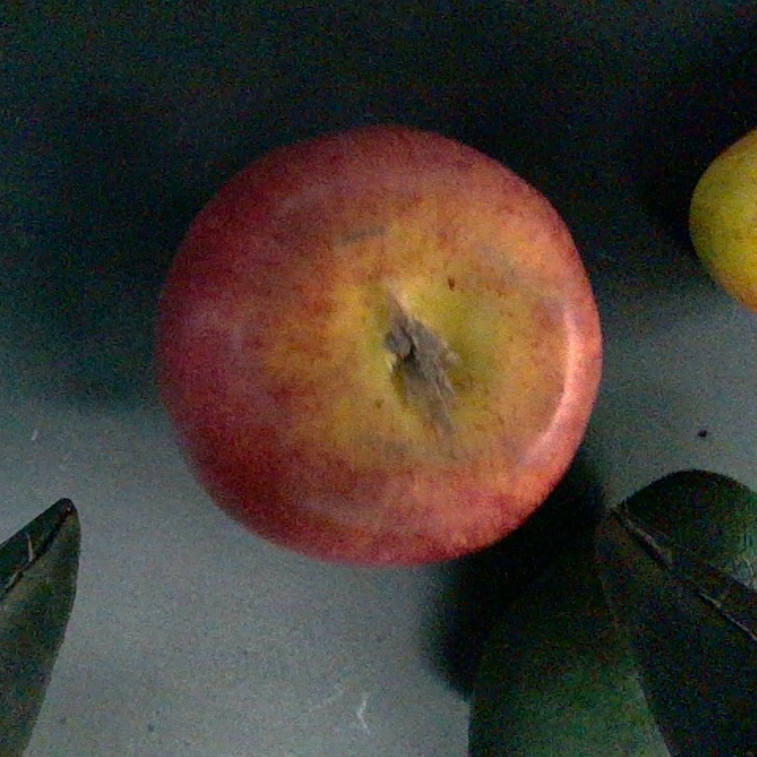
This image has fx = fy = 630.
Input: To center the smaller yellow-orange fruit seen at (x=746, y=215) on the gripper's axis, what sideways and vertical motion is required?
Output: right 0.087 metres; up 0.036 metres
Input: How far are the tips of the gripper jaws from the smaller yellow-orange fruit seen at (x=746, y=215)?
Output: 0.108 metres
